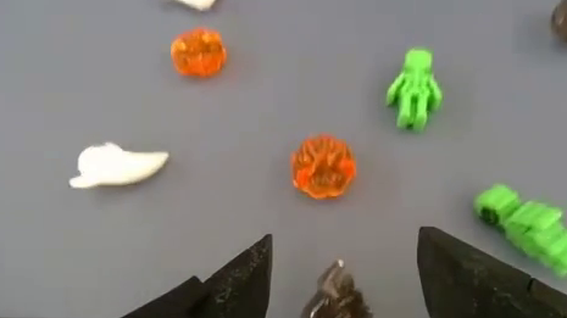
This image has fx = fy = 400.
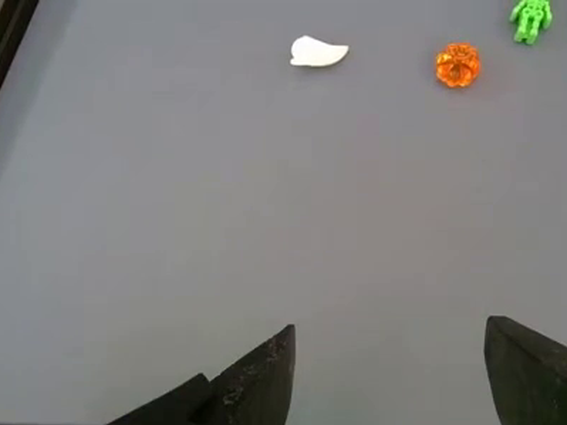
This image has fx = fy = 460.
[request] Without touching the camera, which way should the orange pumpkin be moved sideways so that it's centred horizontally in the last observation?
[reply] left
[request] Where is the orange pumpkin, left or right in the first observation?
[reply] left
